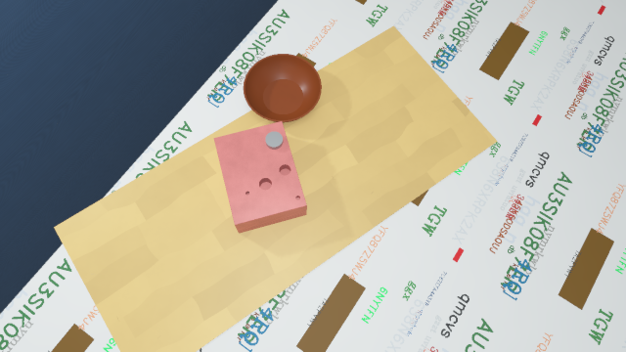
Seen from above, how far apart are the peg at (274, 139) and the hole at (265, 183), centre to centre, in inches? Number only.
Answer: 3
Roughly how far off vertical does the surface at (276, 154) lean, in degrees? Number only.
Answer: 89
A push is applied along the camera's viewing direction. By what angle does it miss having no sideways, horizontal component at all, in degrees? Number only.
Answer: 21
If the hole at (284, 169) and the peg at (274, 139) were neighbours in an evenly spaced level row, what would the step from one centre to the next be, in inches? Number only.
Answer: 2
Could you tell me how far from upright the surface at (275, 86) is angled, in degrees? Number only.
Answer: 89
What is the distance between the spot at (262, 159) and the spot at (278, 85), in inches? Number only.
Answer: 7
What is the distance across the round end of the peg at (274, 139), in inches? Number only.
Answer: 1
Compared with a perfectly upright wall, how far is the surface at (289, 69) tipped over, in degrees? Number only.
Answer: 46
